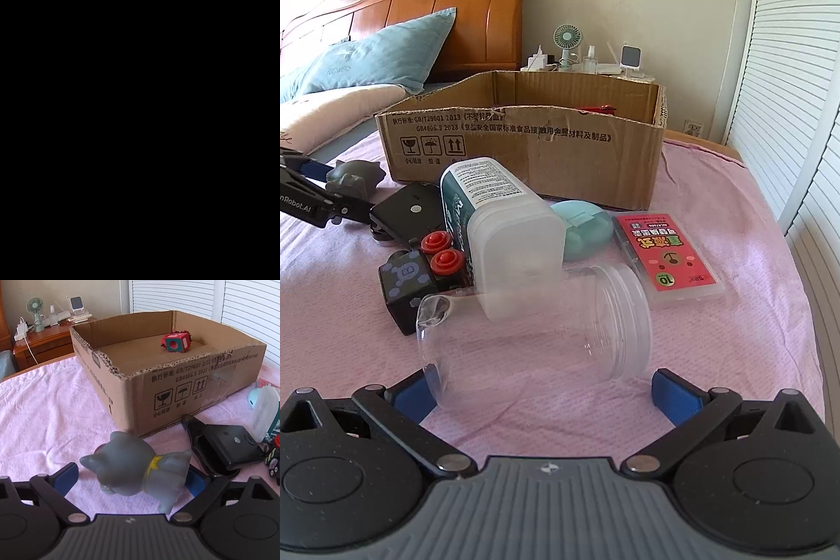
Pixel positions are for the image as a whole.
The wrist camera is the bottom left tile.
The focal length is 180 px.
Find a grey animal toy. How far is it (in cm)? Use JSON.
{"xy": [139, 467], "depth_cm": 11.8}
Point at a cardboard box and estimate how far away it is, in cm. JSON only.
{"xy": [180, 386], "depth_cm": 15.8}
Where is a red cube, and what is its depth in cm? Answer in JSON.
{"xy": [177, 343], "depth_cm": 27.9}
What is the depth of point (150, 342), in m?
0.35
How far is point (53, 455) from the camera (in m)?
0.17
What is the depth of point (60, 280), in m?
0.80
